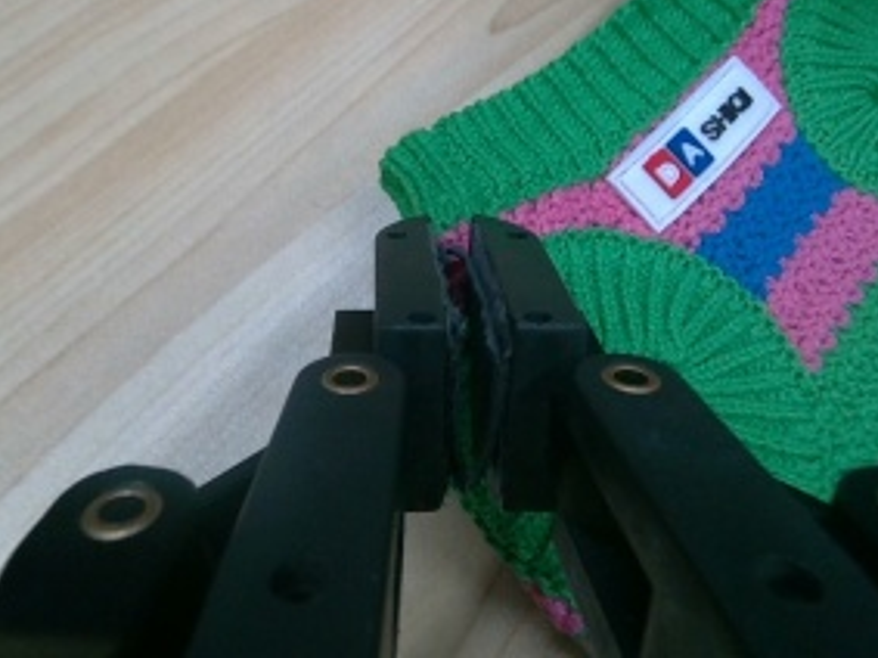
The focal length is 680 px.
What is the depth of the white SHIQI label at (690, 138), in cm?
12.3
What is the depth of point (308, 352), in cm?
12.7
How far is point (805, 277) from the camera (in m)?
0.112
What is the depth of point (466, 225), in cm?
11.2
